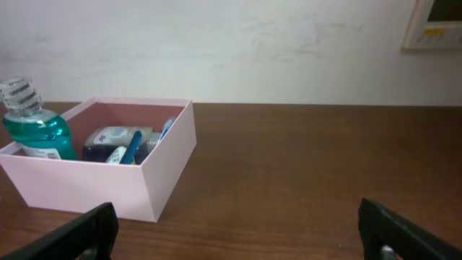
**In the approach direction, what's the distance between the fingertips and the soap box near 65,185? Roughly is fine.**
Depth-wise, along the approach, the soap box near 65,185 lies in front of the fingers by 6 in.

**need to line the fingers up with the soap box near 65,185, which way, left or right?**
To reach the soap box near 65,185, the hand has to go left.

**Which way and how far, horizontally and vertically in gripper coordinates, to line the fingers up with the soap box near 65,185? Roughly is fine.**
The alignment correction needed for the soap box near 65,185 in the gripper frame is 8 in to the left and 4 in down.

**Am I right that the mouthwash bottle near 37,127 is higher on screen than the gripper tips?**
Yep.

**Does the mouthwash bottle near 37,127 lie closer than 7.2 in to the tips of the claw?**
nope

